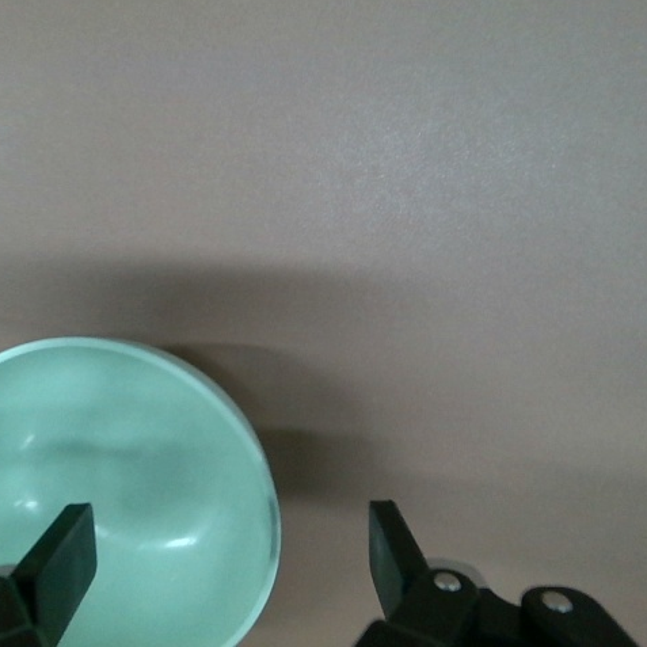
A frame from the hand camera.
tool tip to the green bowl located at 95,491, distance please
Measure in centimetres. No need to be exact. Digits only.
Answer: 10
